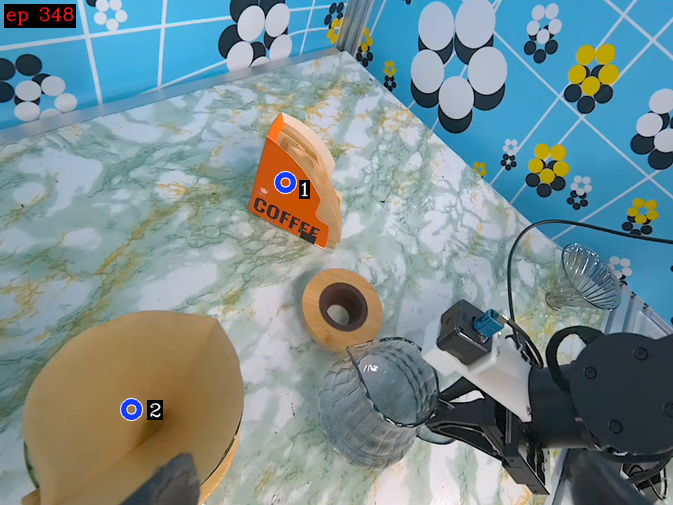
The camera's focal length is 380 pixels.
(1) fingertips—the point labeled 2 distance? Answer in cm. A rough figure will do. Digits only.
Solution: 20
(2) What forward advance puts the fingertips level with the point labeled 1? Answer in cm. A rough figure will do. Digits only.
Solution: 38
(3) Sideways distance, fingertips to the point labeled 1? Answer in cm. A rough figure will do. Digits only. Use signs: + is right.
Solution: -11
